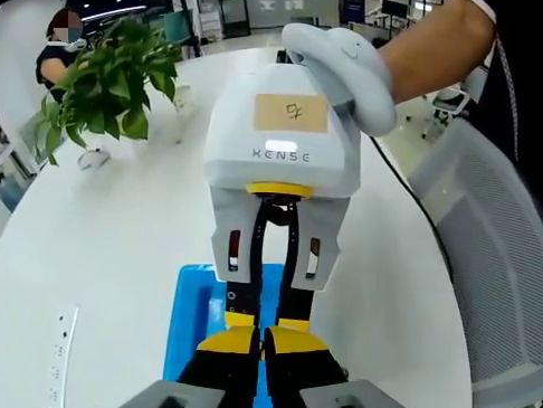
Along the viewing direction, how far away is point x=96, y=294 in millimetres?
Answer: roughly 276 mm
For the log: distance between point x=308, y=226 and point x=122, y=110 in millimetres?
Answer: roughly 467 mm
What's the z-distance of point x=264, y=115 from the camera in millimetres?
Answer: roughly 80 mm
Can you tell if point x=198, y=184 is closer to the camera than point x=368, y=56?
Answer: no
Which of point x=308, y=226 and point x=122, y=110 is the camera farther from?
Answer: point x=122, y=110
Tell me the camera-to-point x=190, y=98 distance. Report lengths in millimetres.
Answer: roughly 622 mm
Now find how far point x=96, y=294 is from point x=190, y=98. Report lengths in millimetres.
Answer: roughly 571 mm
